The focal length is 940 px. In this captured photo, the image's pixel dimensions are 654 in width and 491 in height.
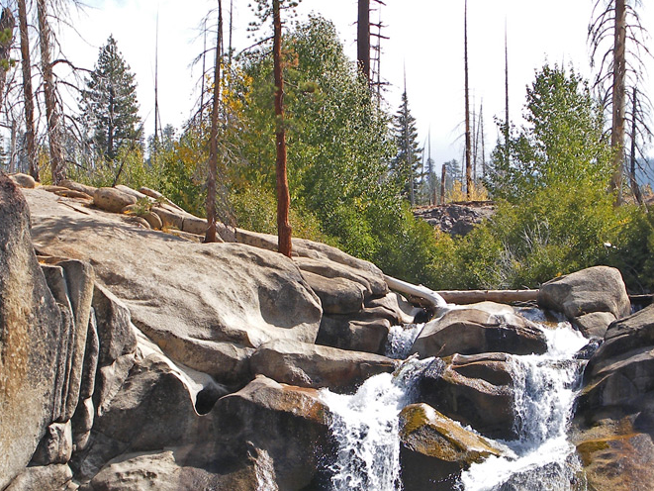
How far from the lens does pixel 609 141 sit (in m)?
36.8

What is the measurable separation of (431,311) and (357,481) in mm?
8918

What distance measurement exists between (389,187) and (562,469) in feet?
73.3

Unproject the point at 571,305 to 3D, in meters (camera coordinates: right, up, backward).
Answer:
(5.86, -1.43, -22.30)

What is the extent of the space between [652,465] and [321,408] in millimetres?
5770

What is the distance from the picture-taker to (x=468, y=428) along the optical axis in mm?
17402

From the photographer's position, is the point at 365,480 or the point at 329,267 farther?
the point at 329,267

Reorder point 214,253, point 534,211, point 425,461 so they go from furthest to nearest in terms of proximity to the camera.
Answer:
point 534,211 > point 214,253 > point 425,461

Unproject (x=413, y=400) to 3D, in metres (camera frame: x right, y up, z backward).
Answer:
(1.67, -3.01, -18.12)

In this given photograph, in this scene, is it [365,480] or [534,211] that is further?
[534,211]

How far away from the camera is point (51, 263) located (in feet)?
54.8

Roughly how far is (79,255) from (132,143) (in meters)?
13.8

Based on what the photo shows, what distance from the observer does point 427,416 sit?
16.6m

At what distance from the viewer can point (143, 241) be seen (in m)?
20.8

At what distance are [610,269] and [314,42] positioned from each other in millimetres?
20199

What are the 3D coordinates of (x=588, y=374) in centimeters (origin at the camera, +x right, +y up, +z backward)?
(521, -257, -1844)

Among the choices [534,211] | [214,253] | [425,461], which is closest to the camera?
[425,461]

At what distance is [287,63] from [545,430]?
11.9 metres

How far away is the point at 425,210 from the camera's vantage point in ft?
145

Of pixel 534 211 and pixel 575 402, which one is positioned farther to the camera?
pixel 534 211

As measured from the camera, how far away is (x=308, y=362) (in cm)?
1877

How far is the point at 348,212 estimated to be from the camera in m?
35.0

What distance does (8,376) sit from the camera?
1468cm
